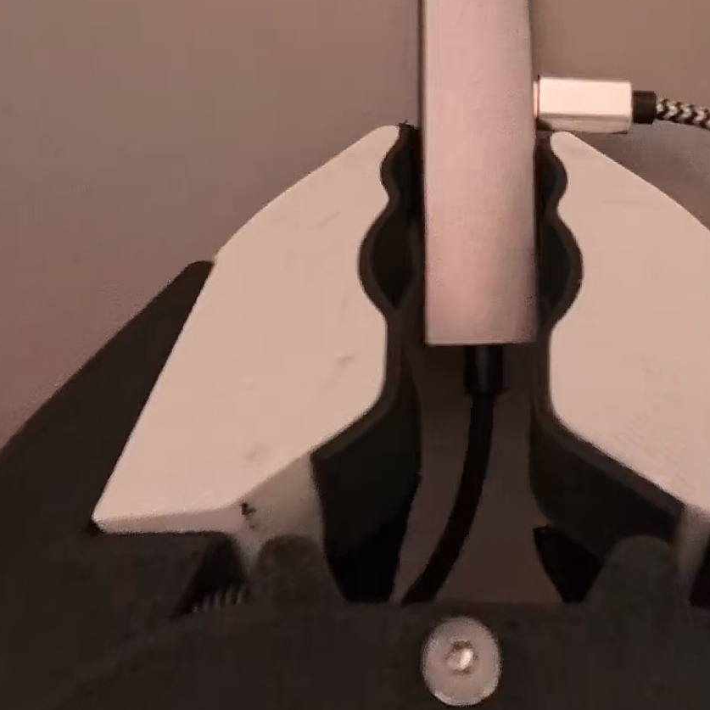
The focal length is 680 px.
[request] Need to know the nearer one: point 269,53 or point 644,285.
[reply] Point 644,285 is in front.
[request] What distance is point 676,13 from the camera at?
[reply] Roughly 12.3 cm from the viewpoint.
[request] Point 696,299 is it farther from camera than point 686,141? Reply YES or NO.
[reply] NO.
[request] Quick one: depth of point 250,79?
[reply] Its depth is about 14.5 cm.
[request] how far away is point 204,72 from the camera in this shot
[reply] Point 204,72 sits about 14.6 cm away.
